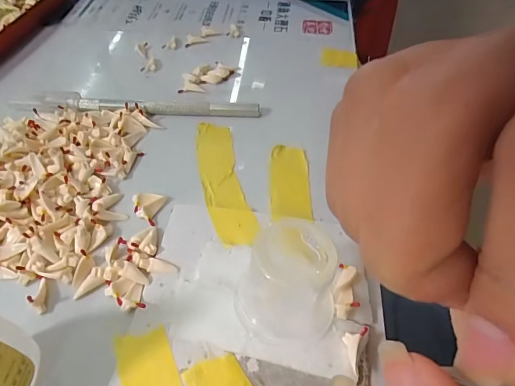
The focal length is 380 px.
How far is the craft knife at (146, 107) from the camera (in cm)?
23.2
